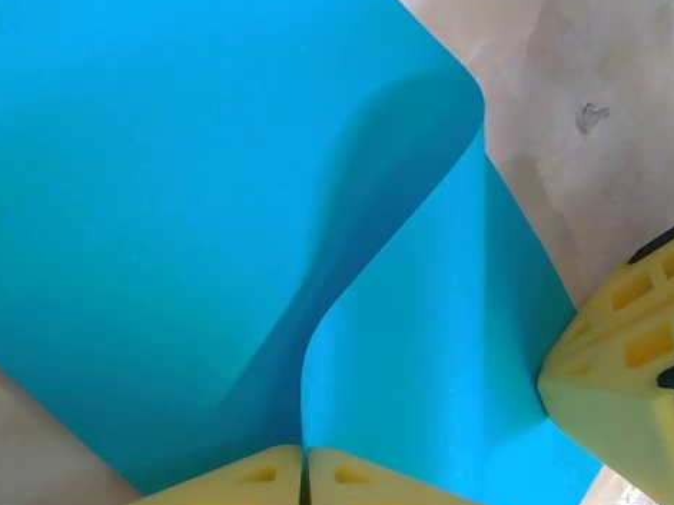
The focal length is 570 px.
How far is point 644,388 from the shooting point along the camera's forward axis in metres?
0.096

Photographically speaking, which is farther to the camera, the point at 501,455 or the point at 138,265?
the point at 501,455

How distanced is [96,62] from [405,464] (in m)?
0.090

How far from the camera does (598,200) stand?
15.1 centimetres

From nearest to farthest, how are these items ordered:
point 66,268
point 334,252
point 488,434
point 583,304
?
point 66,268, point 334,252, point 488,434, point 583,304

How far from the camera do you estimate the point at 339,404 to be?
0.336 feet

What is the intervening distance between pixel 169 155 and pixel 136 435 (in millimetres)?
43

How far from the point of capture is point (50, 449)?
0.250ft

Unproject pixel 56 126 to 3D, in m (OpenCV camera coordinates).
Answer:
(-0.040, -0.018, 0.078)

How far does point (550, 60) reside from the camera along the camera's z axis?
0.140 m

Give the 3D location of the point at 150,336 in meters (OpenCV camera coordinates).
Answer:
(-0.028, 0.013, 0.084)

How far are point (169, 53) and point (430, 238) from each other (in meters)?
0.060

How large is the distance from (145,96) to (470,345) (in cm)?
8.1

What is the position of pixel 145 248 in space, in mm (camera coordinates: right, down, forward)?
(-29, -1, 84)

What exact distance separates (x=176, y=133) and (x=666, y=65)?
15.1 cm

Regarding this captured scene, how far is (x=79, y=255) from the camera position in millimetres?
79

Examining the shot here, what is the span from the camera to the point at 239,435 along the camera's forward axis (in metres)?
0.092

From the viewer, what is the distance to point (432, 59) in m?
0.118

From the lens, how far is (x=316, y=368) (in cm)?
10.0

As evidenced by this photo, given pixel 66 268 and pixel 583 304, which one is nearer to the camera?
pixel 66 268

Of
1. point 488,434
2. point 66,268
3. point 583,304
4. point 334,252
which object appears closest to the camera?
point 66,268

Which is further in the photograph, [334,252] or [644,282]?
[644,282]

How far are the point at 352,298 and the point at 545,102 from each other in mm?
73
